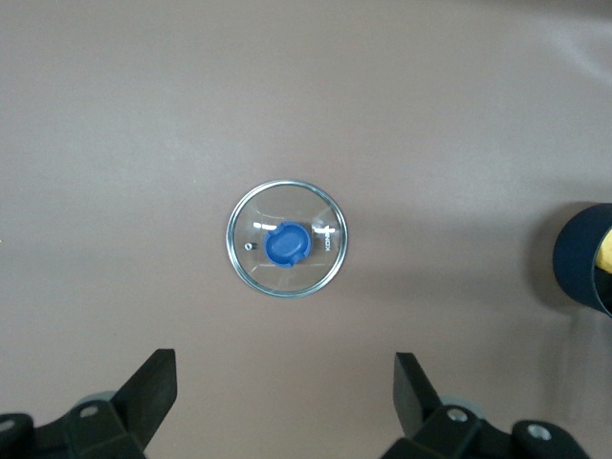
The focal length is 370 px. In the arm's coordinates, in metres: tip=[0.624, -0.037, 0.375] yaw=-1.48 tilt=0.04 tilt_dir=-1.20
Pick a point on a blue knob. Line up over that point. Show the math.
Blue knob: pixel (288, 244)
Where the gripper would land: (291, 262)
Gap right in the picture ≈ -0.003 m
Gap up in the picture ≈ 0.023 m
Picture right, in the arm's axes = (cos(yaw), sin(yaw)) = (cos(-1.48), sin(-1.48)) = (0.091, -0.996)
Picture up, in the arm's axes = (-sin(yaw), cos(yaw)) = (0.996, 0.091)
Move = gap right × picture right + gap up × picture up = -0.003 × (0.091, -0.996) + 0.023 × (0.996, 0.091) = (0.023, 0.005) m
Goal = tip + move = (0.624, -0.037) + (0.023, 0.005) = (0.647, -0.032) m
Distance to move = √(0.023² + 0.005²) = 0.024 m
Lined up to begin with (within 0.02 m)? 0.024 ≥ 0.02, so no
